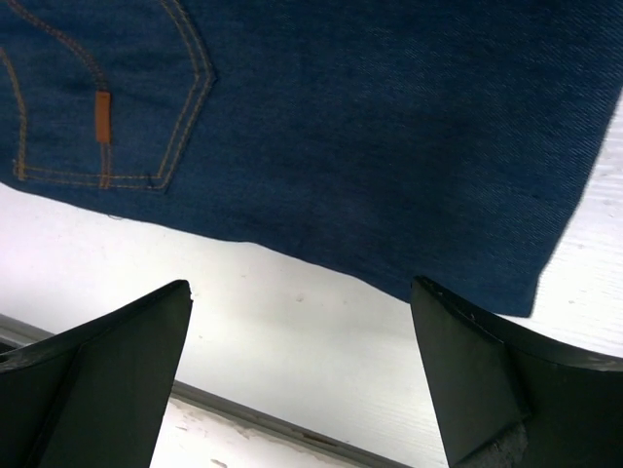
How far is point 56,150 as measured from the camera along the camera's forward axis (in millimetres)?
249

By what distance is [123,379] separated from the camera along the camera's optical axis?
0.315ft

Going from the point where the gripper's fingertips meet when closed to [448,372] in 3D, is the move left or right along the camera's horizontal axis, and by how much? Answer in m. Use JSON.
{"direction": "right", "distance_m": 0.043}

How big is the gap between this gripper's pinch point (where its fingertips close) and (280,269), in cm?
10.1

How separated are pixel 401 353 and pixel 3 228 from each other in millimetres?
354

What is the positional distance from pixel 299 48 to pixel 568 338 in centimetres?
20.0

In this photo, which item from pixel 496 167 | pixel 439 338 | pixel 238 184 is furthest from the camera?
pixel 238 184

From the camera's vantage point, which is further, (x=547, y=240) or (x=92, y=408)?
(x=547, y=240)

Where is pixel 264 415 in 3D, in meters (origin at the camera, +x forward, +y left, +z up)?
(0.306, 0.039, -0.143)

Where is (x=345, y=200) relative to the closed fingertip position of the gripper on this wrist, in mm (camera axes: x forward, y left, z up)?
(47, -21, 38)

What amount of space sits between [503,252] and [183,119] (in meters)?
0.178

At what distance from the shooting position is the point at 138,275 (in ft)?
0.979

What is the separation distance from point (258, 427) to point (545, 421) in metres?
0.292

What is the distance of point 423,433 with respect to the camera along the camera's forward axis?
257 millimetres

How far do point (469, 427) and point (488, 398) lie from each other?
15 mm

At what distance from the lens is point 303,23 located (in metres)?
0.166

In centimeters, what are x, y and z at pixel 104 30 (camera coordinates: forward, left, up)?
(20.8, 11.4, 11.2)

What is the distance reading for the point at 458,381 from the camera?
3.92 inches

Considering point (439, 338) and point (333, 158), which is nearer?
point (439, 338)

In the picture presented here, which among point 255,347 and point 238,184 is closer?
point 238,184

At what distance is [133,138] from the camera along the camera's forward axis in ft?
0.742

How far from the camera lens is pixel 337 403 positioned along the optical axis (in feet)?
0.898

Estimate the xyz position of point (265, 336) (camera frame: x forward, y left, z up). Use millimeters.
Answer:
(275, 34, -71)

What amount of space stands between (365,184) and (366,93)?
0.139ft

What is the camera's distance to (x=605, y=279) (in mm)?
184

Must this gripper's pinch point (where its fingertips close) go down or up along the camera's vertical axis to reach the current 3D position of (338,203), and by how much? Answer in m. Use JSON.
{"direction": "up", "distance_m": 0.036}

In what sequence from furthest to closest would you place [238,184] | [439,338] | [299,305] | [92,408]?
[299,305] → [238,184] → [439,338] → [92,408]
